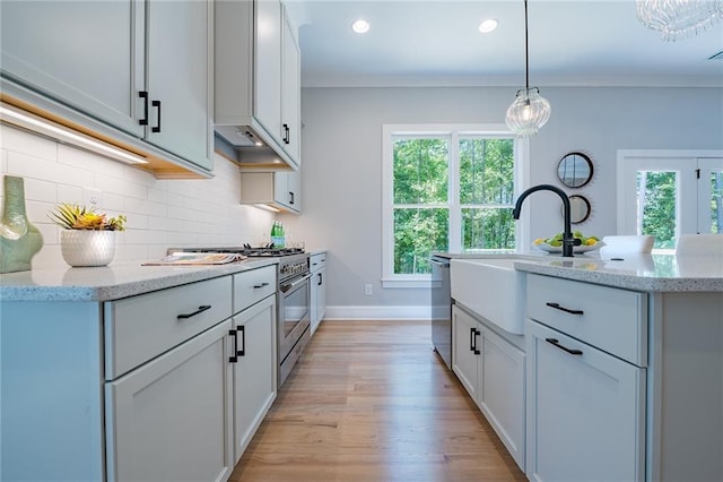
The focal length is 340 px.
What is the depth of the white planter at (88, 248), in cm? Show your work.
Opposite edges: (60, 247), (115, 247)
Physical span ≈ 18.2 cm
Span in the image = 115 - 60 = 55 px
Depth = focal length · physical span / span in the image = 340 · 18.2 / 55 = 112.5 cm
